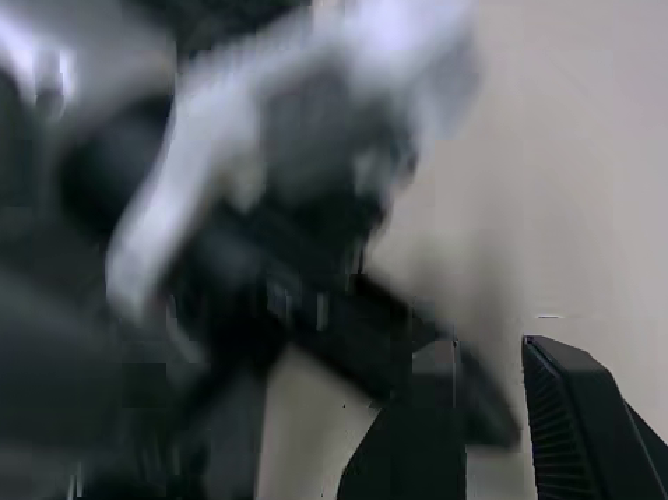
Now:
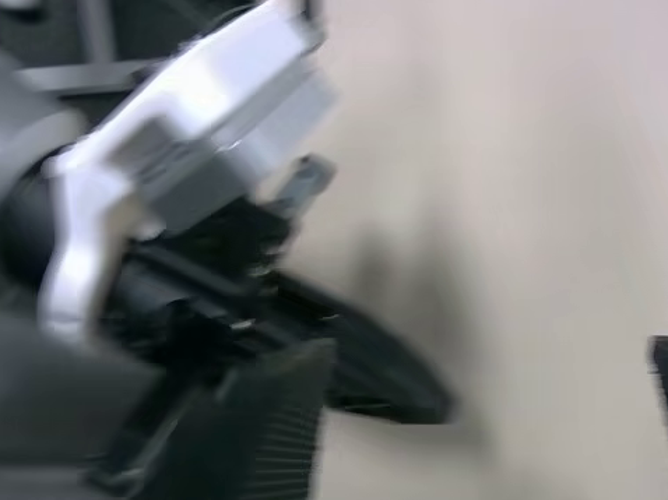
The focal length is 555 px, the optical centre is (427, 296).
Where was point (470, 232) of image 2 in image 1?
[528, 263]
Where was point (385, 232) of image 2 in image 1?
[446, 251]
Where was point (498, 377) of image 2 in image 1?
hidden
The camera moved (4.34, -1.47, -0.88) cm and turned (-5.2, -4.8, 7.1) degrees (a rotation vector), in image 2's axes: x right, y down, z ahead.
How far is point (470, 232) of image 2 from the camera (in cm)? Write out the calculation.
Same point in image 1: (528, 263)
Lens distortion: small
Without the rotation = (528, 263) rotated by (5.2, 4.8, -7.1) degrees = (570, 195)
Parallax in x = 570 - 470 = 100 px
Pixels from centre = 570 - 427 = 143 px
Depth = (focal length * move right - pixels from centre * move ahead) / parallax = (555 * 4.34 - 143 * (-0.88)) / 100 = (2408.7 - (-125.84)) / 100 = 2534.54 / 100 = 25.3 cm
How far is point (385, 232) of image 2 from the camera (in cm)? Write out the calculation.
Same point in image 1: (446, 251)
Lens distortion: small
Without the rotation = (446, 251) rotated by (5.2, 4.8, -7.1) degrees = (484, 194)
Parallax in x = 484 - 385 = 99 px
Pixels from centre = 484 - 427 = 57 px
Depth = (focal length * move right - pixels from centre * move ahead) / parallax = (555 * 4.34 - 57 * (-0.88)) / 99 = (2408.7 - (-50.16)) / 99 = 2458.86 / 99 = 24.8 cm
